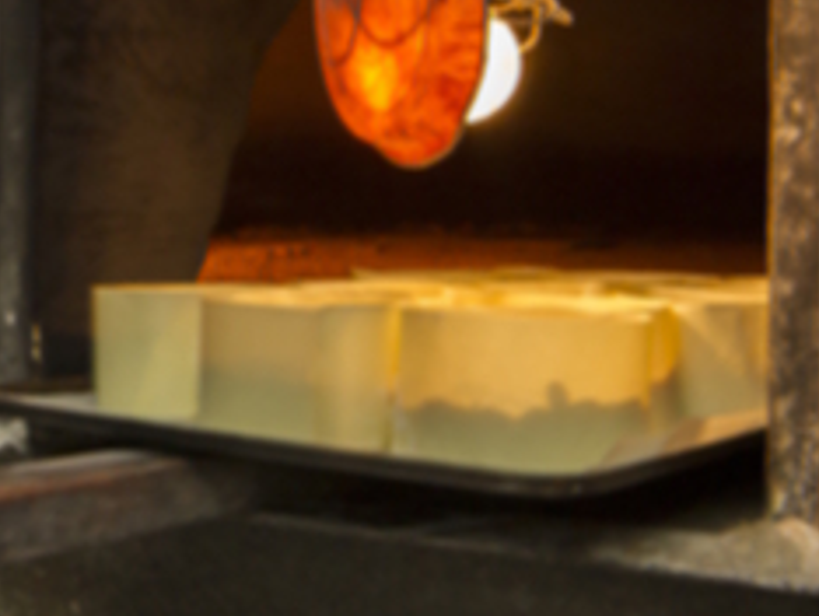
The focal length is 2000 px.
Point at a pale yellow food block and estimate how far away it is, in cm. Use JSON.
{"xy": [533, 383], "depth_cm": 115.1}
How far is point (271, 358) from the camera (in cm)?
125.7
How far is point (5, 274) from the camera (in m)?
1.57
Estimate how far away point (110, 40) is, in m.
1.65
